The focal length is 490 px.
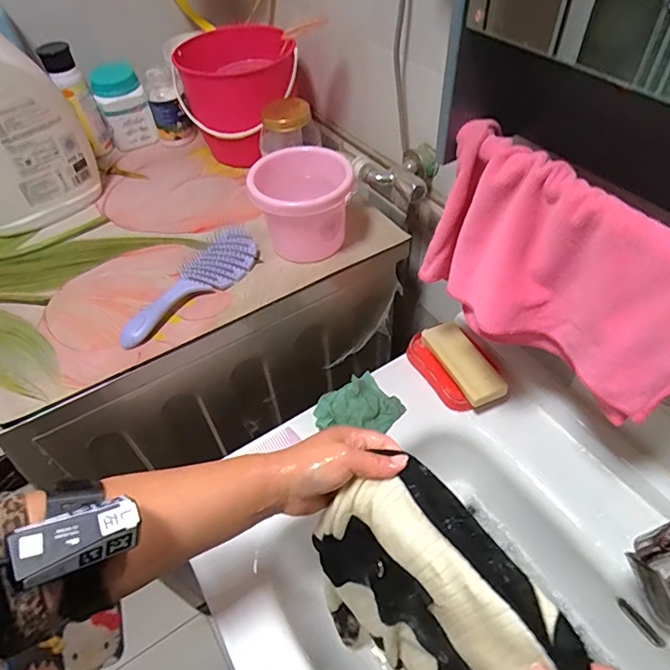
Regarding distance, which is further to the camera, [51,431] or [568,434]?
[568,434]

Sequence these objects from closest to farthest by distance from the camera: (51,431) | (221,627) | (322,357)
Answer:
(221,627), (51,431), (322,357)

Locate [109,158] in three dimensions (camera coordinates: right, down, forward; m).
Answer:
(-0.416, -0.325, 0.904)

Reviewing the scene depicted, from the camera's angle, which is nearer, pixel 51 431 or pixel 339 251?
pixel 51 431

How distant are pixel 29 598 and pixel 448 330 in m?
0.56

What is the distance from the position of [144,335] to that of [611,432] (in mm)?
586

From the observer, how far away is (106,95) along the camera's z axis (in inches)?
32.91

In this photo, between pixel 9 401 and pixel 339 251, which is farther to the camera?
pixel 339 251

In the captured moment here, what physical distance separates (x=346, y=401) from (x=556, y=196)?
361 mm

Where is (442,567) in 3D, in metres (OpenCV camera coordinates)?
(0.082, 0.177, 0.373)

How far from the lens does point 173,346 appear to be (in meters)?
0.59

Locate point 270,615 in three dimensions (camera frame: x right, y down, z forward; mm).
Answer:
(-68, 299, 522)

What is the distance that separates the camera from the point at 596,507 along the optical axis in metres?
0.57

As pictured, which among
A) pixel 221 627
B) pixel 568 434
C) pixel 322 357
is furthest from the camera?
pixel 322 357

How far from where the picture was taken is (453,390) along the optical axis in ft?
2.14

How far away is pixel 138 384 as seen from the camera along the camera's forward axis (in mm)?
585

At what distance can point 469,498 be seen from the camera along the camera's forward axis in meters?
0.68

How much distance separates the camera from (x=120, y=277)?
0.67m

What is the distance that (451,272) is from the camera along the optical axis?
526mm

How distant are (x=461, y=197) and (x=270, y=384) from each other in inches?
15.67

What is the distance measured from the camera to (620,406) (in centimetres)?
43.2

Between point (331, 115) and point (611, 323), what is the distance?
1.984 ft

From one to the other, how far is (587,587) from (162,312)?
629 millimetres
